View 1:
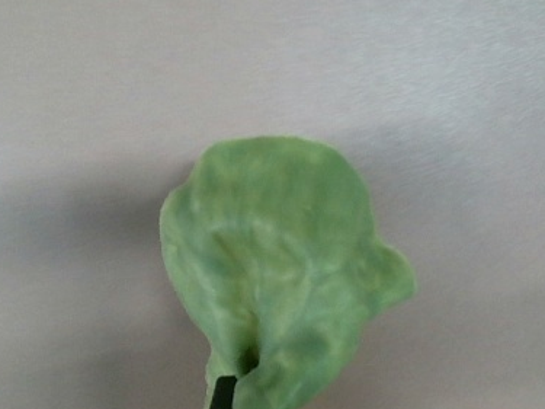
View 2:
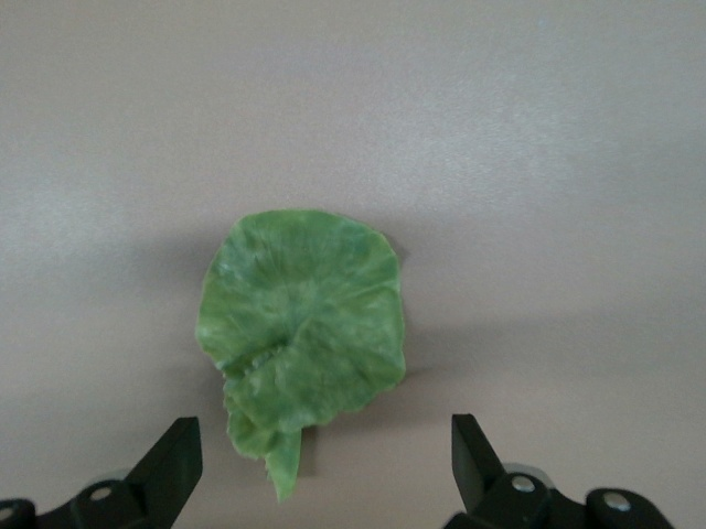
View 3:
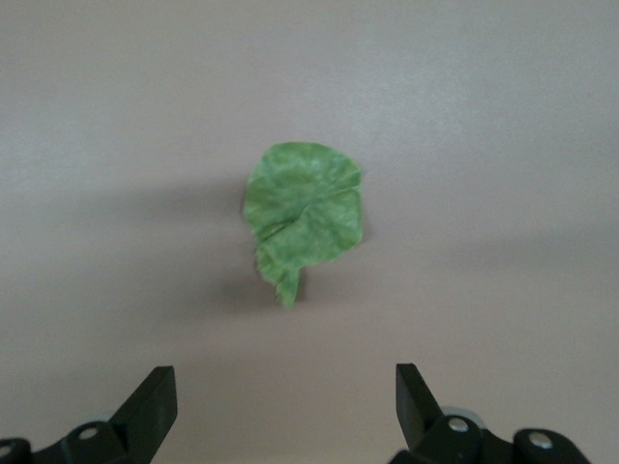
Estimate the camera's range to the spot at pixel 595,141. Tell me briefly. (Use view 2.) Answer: Around 19.9 centimetres.
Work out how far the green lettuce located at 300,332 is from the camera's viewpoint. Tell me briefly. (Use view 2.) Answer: About 21.9 centimetres.
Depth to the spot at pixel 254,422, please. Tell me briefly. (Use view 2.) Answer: Roughly 21.6 centimetres.
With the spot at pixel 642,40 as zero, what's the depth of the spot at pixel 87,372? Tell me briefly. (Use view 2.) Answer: 4.0 centimetres behind.
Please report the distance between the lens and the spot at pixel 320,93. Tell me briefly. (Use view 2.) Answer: Depth: 20.3 centimetres.
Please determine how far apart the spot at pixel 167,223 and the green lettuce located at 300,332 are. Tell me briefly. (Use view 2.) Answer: Approximately 8.8 centimetres.
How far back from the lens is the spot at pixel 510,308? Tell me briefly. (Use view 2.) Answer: Maybe 21.3 centimetres.
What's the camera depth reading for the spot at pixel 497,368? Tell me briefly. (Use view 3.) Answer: Approximately 36.5 centimetres.
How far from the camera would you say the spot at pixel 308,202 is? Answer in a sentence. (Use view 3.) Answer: That's 33.3 centimetres.
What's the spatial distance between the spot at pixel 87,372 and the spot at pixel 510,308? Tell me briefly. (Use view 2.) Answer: 22.8 centimetres or so.
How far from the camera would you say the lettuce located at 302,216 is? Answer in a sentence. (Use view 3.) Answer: The lettuce located at 302,216 sits about 33.4 centimetres away.
